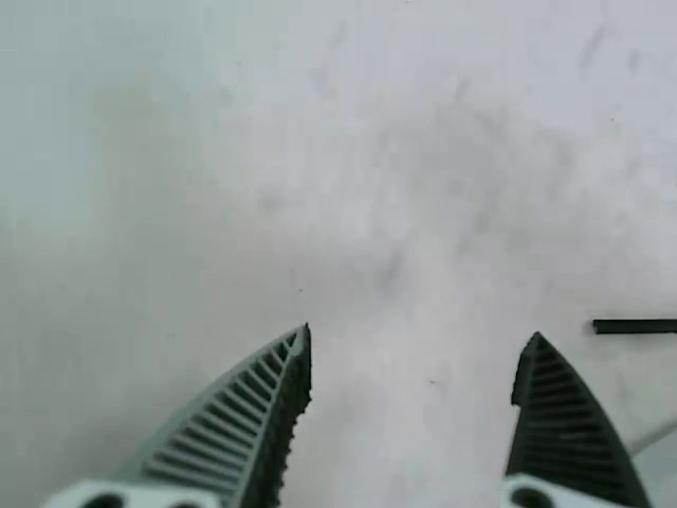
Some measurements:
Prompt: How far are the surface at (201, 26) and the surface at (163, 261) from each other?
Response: Somewhere around 8.4 centimeters.

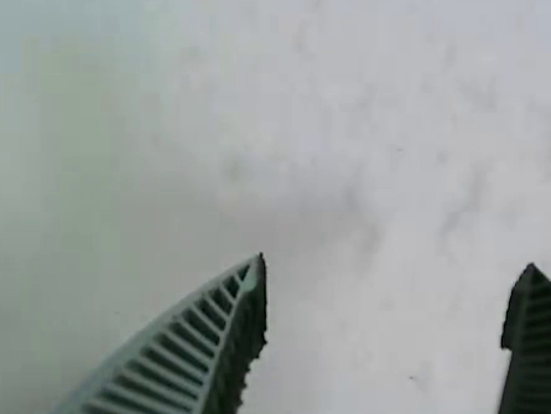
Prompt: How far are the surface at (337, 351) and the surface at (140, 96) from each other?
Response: Somewhere around 10.0 centimeters.

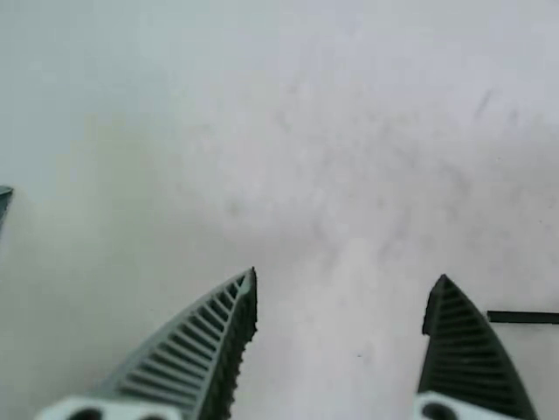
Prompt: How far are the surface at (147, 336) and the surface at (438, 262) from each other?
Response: Somewhere around 12.4 centimeters.

